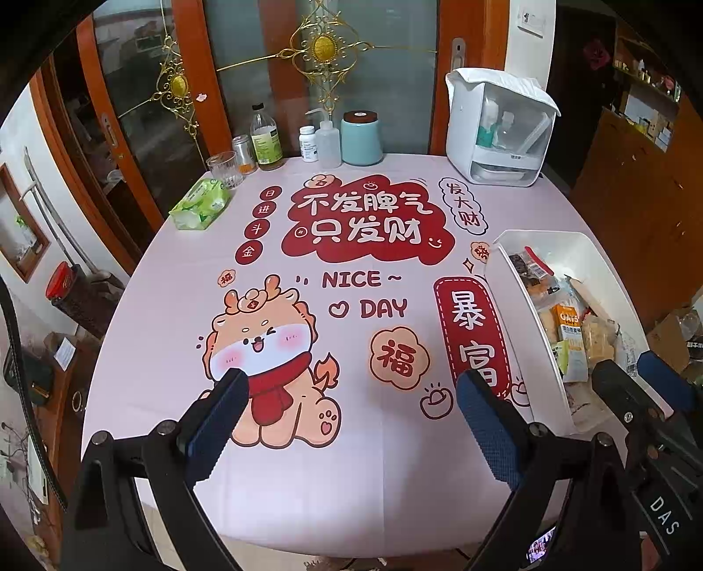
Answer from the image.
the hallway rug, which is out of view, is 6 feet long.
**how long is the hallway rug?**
the hallway rug is 6 feet long.

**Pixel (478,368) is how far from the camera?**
32.8 centimeters.

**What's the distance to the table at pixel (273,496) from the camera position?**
24.6 centimeters.

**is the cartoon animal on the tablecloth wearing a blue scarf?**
no, it's red

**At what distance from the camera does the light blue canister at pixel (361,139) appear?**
58.1 centimeters.

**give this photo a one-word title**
tabletop

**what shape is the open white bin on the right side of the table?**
a rectangle with rounded corners

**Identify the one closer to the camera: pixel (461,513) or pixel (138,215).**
Pixel (461,513).

